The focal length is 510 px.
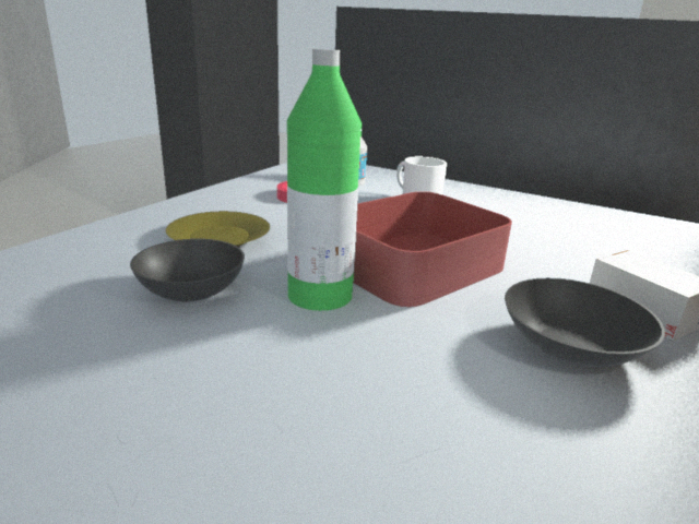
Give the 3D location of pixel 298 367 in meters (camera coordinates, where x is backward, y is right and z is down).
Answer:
(-0.545, -0.054, 0.113)

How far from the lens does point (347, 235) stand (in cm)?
63.0

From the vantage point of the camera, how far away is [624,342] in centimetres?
59.4

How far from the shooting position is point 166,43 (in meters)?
2.574

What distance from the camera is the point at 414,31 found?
135.4 centimetres

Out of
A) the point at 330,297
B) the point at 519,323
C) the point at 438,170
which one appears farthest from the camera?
the point at 438,170

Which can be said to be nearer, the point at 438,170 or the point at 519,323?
the point at 519,323

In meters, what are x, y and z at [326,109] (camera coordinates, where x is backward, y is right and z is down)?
(-0.563, -0.026, -0.169)

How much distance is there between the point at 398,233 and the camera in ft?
2.955

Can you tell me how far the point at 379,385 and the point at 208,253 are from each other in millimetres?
348

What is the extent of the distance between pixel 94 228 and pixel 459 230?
2.053 feet

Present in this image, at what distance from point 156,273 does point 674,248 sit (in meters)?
0.896

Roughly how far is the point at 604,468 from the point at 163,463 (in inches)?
14.65

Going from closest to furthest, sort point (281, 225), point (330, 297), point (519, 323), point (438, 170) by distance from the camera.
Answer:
point (519, 323), point (330, 297), point (281, 225), point (438, 170)

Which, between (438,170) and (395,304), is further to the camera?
(438,170)

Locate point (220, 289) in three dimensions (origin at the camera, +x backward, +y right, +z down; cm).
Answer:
(-65.3, -16.5, 3.6)

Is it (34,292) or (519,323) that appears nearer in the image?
(519,323)

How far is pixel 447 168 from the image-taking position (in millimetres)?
1440

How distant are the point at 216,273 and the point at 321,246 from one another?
0.618ft

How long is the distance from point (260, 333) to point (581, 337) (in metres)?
0.391

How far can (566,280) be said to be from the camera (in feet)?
2.175

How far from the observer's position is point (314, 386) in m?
0.516

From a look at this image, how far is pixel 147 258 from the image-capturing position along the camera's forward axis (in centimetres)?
69.6
